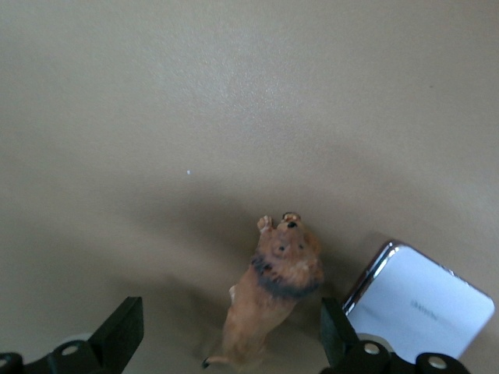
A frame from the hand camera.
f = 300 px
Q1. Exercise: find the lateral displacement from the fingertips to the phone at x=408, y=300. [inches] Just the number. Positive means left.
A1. -4

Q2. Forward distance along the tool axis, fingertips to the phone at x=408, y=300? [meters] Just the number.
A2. 0.03

